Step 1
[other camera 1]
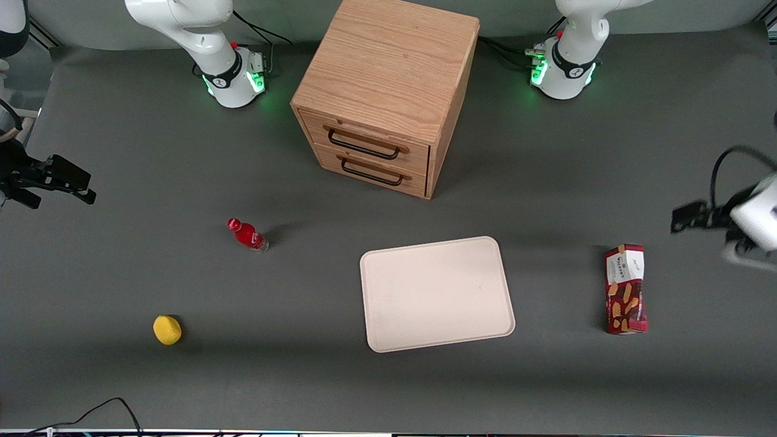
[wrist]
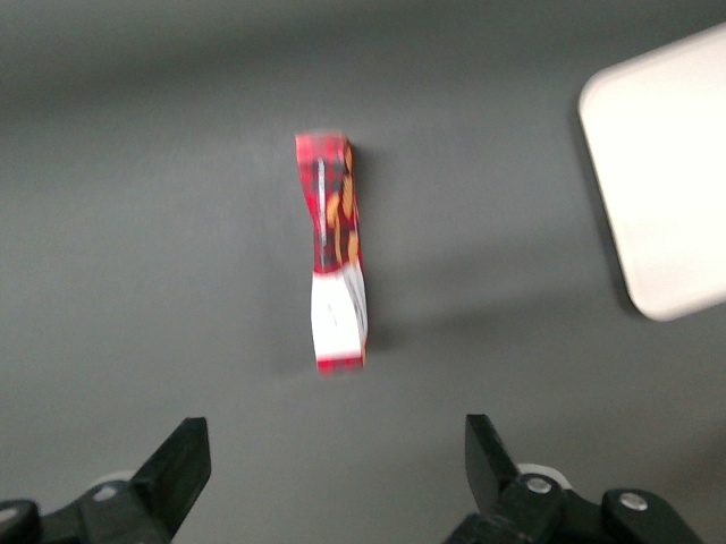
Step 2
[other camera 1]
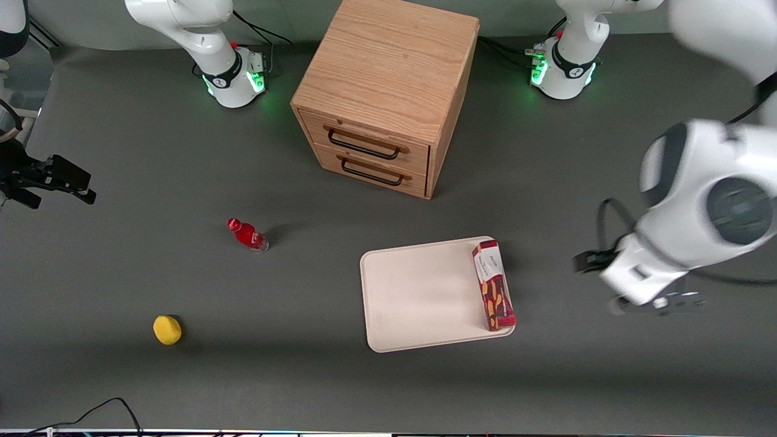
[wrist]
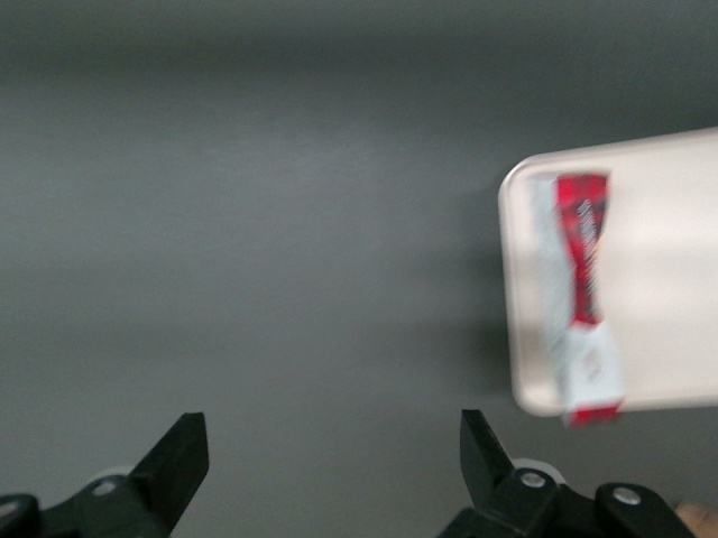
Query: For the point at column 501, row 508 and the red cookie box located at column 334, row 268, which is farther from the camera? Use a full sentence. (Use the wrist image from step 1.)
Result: Of the point at column 501, row 508 and the red cookie box located at column 334, row 268, the one with the larger depth is the red cookie box located at column 334, row 268.
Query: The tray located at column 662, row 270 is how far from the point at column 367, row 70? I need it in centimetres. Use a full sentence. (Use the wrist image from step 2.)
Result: The distance of the point at column 367, row 70 from the tray located at column 662, row 270 is about 35.0 centimeters.
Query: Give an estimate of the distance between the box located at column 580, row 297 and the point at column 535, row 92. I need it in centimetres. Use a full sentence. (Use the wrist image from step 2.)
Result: Measured in 3D, the distance from the box located at column 580, row 297 to the point at column 535, row 92 is 20.3 centimeters.
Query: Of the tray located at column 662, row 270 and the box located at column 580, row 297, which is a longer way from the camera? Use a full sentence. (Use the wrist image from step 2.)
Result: Looking at the tray located at column 662, row 270 and the box located at column 580, row 297, the one further back is the tray.
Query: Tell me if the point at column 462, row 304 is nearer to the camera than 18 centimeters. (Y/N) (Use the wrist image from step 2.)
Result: N.
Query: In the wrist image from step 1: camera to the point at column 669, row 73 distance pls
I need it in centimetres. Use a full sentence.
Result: The depth of the point at column 669, row 73 is 43.9 centimeters.
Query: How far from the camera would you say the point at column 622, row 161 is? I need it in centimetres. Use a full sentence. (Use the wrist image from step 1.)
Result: From where the picture was taken, the point at column 622, row 161 is about 45.0 centimeters away.
